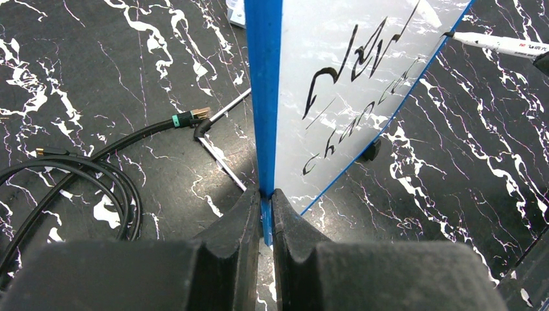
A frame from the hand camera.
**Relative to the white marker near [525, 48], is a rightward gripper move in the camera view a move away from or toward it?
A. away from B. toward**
B. toward

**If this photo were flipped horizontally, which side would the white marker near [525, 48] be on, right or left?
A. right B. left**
B. left

